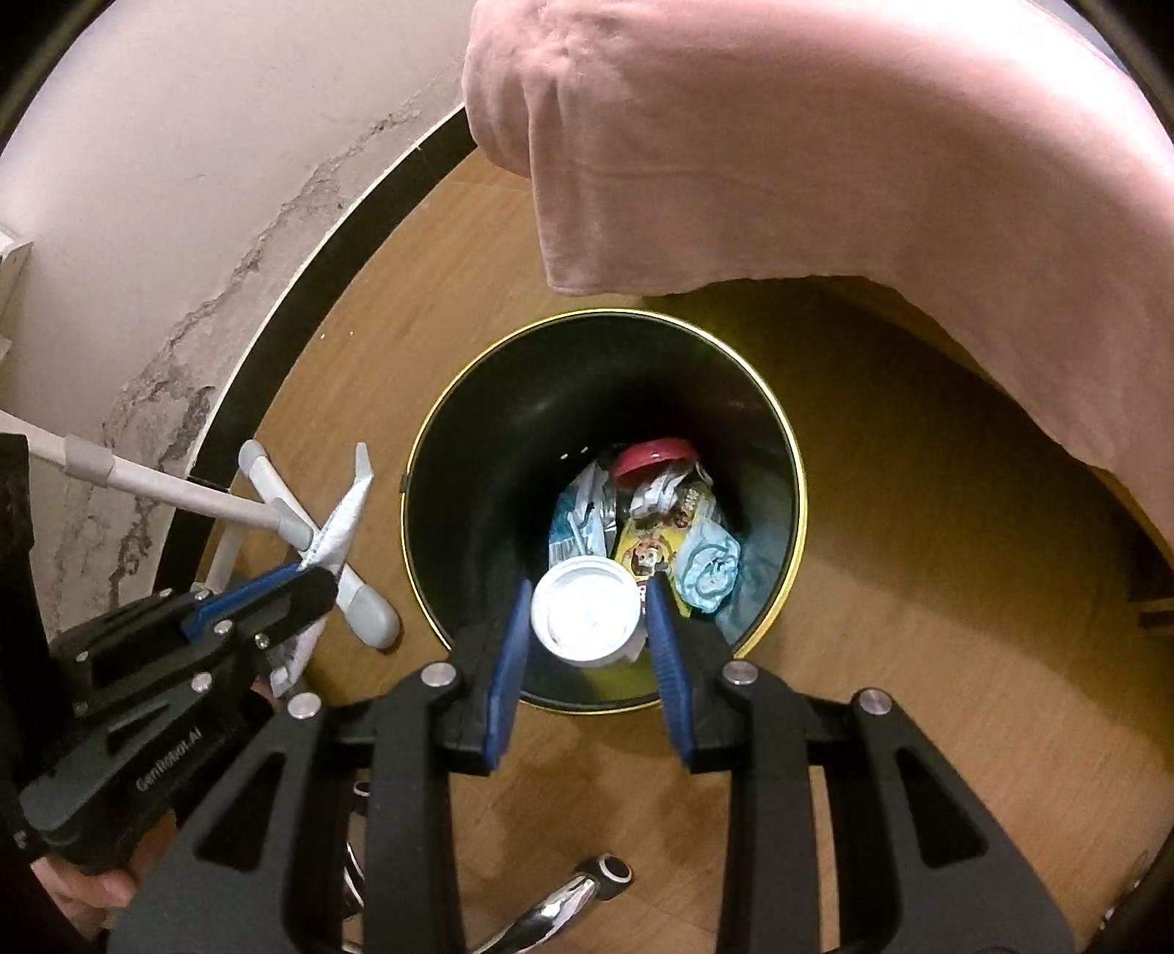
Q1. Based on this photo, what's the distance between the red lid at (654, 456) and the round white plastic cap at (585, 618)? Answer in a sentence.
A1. They're about 279 millimeters apart.

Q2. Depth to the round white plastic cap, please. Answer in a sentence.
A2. Its depth is about 117 millimeters.

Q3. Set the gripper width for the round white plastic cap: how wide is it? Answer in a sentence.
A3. I'd put it at 29 millimeters.

